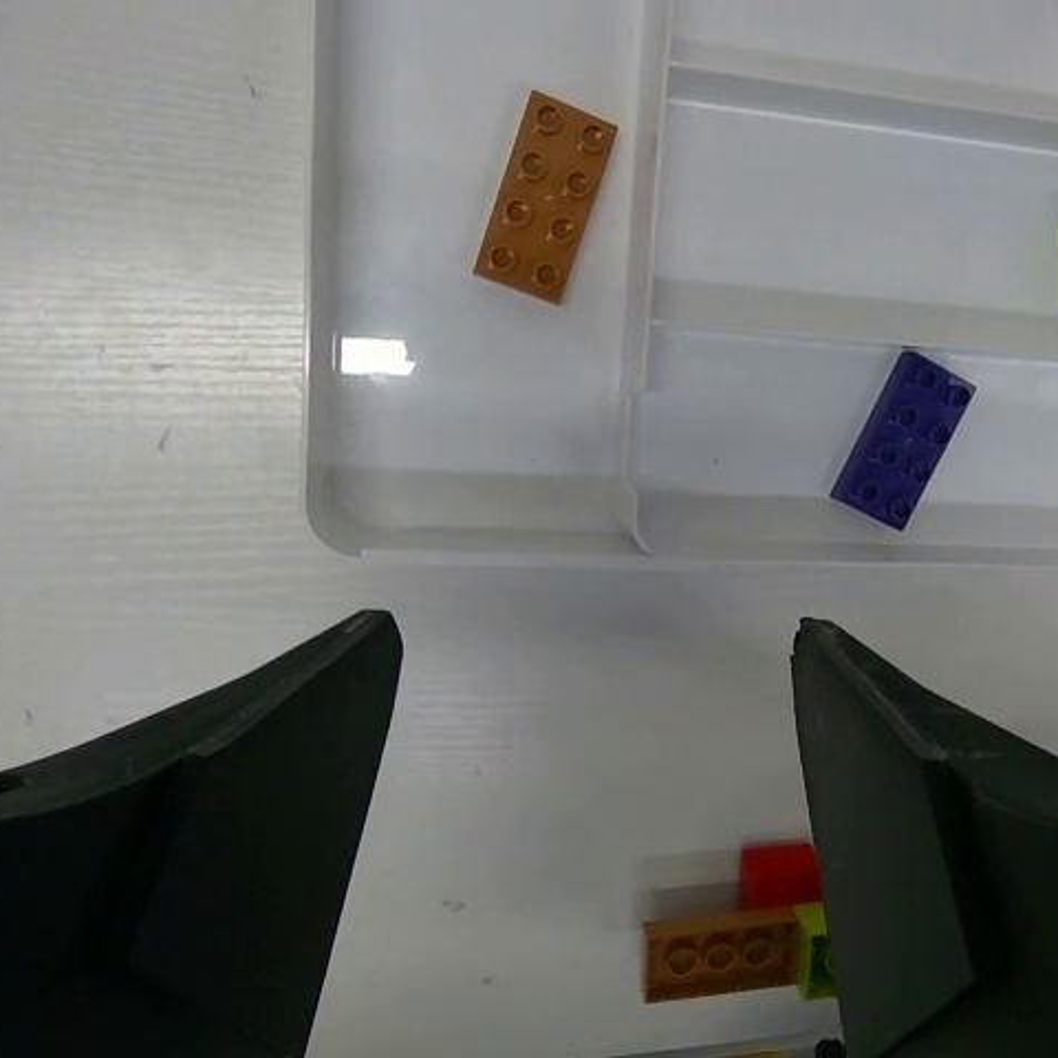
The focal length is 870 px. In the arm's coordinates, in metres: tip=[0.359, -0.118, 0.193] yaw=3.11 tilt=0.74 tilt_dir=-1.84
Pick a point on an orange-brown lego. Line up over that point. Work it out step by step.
Orange-brown lego: pixel (558, 159)
Spot straight below the gripper: (504, 502)
Gap right in the picture: about 0.018 m
Gap up in the picture: about 0.119 m
Picture right, in the arm's axes = (cos(yaw), sin(yaw)) = (cos(3.11), sin(3.11)) = (-1.000, 0.032)
Picture up, in the arm's axes = (-sin(yaw), cos(yaw)) = (-0.032, -1.000)
Move = gap right * picture right + gap up * picture up = 0.018 * (-1.000, 0.032) + 0.119 * (-0.032, -1.000) = (-0.022, -0.118) m
Target = tip + move = (0.359, -0.118) + (-0.022, -0.118) = (0.337, -0.236) m
Distance to move = sqrt((-0.022)^2 + (-0.118)^2) = 0.120 m
Lined up before moving (within 0.02 m)? 0.120 >= 0.02, so no
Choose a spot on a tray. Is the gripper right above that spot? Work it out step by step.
Tray: pixel (843, 181)
Spot straight below the gripper: (504, 502)
Gap right in the picture: about 0.125 m
Gap up in the picture: about 0.119 m
Picture right, in the arm's axes = (cos(yaw), sin(yaw)) = (cos(3.11), sin(3.11)) = (-1.000, 0.032)
Picture up, in the arm's axes = (-sin(yaw), cos(yaw)) = (-0.032, -1.000)
Move = gap right * picture right + gap up * picture up = 0.125 * (-1.000, 0.032) + 0.119 * (-0.032, -1.000) = (-0.129, -0.115) m
Target = tip + move = (0.359, -0.118) + (-0.129, -0.115) = (0.230, -0.233) m
Distance to move = sqrt((-0.129)^2 + (-0.115)^2) = 0.173 m
Lined up (within 0.02 m)? 0.173 >= 0.02, so no
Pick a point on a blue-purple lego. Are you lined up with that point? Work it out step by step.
Blue-purple lego: pixel (891, 463)
Spot straight below the gripper: (504, 502)
Gap right in the picture: about 0.147 m
Gap up in the picture: about 0.015 m
Picture right, in the arm's axes = (cos(yaw), sin(yaw)) = (cos(3.11), sin(3.11)) = (-1.000, 0.032)
Picture up, in the arm's axes = (-sin(yaw), cos(yaw)) = (-0.032, -1.000)
Move = gap right * picture right + gap up * picture up = 0.147 * (-1.000, 0.032) + 0.015 * (-0.032, -1.000) = (-0.147, -0.010) m
Target = tip + move = (0.359, -0.118) + (-0.147, -0.010) = (0.212, -0.128) m
Distance to move = sqrt((-0.147)^2 + (-0.010)^2) = 0.147 m
Lined up (within 0.02 m)? 0.147 >= 0.02, so no
